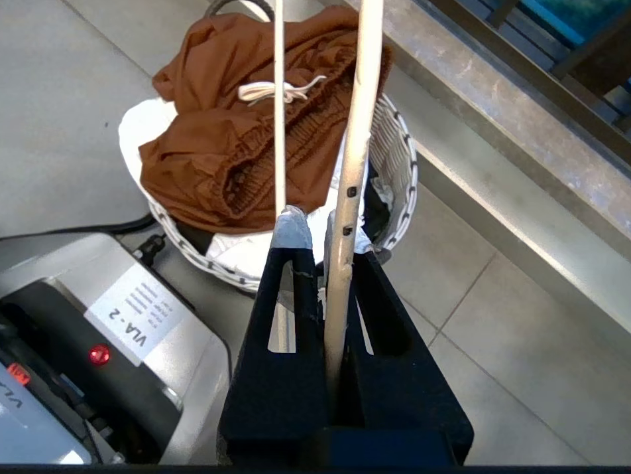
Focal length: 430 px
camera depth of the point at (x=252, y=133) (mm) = 457
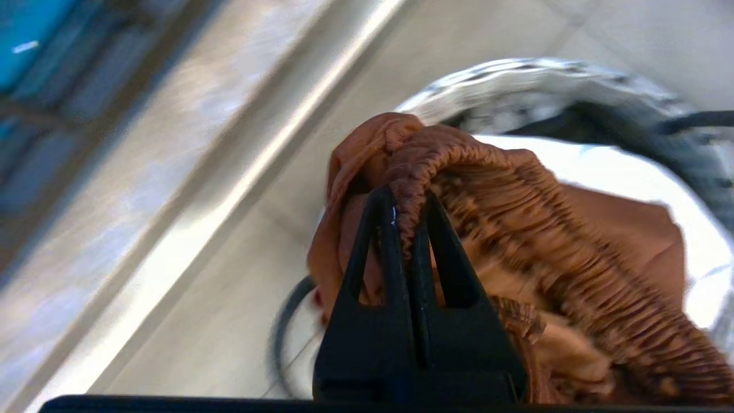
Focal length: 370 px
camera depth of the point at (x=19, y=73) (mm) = 331
